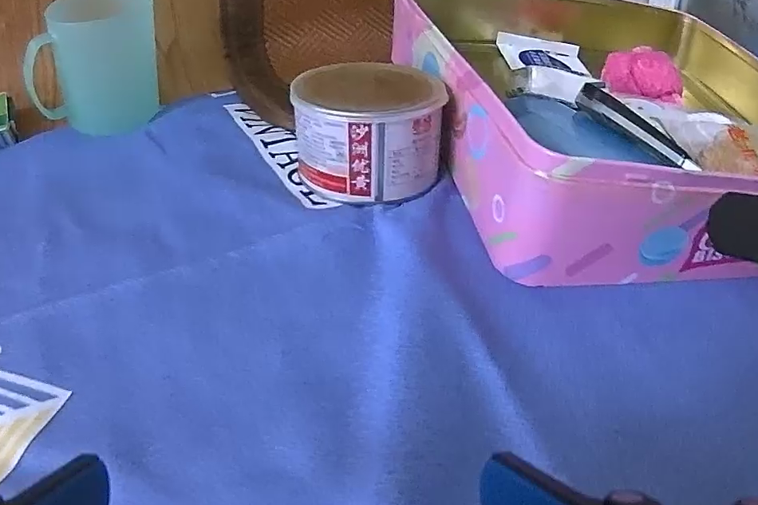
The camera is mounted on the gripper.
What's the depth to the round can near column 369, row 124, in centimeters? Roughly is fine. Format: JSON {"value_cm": 28}
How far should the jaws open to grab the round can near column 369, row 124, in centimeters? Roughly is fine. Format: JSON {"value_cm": 8}
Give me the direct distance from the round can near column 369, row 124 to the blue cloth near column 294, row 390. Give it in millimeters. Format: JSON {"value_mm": 139}
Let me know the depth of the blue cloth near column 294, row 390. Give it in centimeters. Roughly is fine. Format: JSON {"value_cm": 23}
